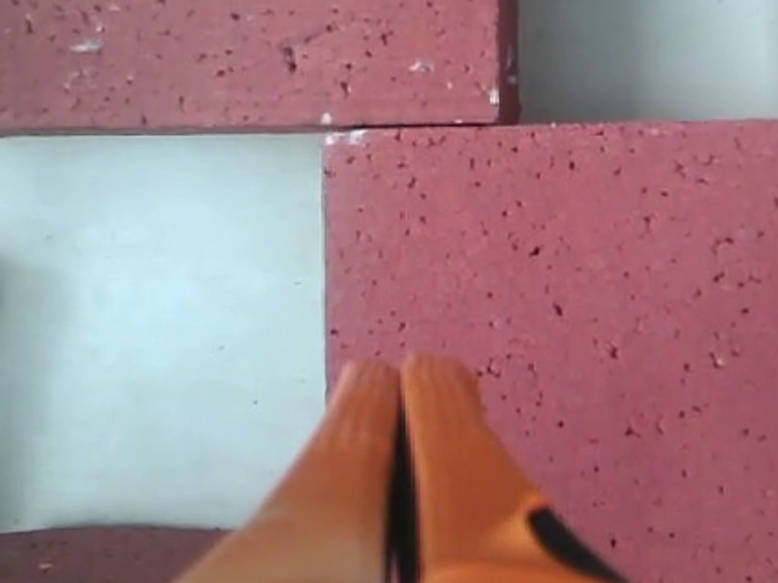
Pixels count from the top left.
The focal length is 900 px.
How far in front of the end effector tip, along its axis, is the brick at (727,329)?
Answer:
Approximately 7 centimetres.
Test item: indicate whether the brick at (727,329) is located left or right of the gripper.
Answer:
Right.
